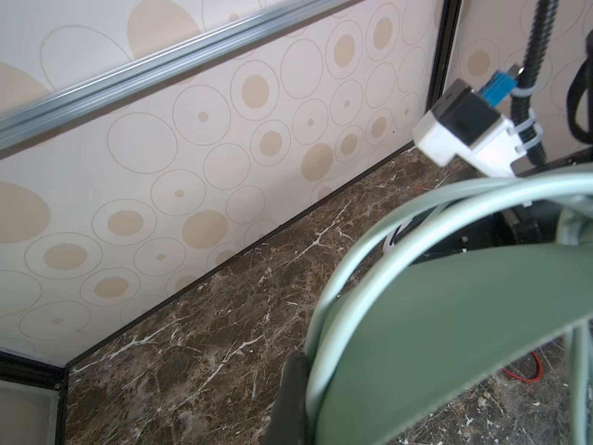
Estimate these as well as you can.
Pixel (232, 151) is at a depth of 21.5 inches.
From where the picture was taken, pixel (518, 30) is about 20.4 inches away.
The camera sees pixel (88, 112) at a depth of 14.5 inches.
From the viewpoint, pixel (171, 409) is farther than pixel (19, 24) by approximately 6.3 inches.
